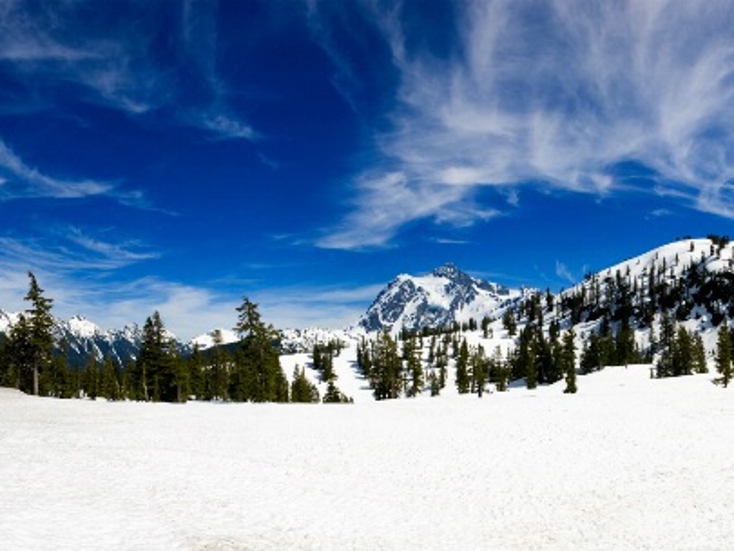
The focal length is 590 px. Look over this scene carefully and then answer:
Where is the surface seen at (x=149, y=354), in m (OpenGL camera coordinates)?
(-27.66, -10.45, -85.41)

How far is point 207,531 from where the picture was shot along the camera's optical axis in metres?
21.9

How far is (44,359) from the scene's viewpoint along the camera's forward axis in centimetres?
7459

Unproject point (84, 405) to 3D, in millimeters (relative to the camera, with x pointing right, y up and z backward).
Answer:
(-23703, -11276, -57053)

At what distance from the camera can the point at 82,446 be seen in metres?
34.4

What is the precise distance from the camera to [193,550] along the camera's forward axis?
20.1 m

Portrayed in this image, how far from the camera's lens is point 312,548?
21068 millimetres

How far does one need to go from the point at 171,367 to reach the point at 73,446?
5212 cm

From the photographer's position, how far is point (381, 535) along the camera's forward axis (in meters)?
22.6

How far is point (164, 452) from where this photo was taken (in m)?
33.7

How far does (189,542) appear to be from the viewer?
68.0 ft

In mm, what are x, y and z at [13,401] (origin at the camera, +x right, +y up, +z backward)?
(-29014, -10685, -56809)

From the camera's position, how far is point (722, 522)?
20.9m
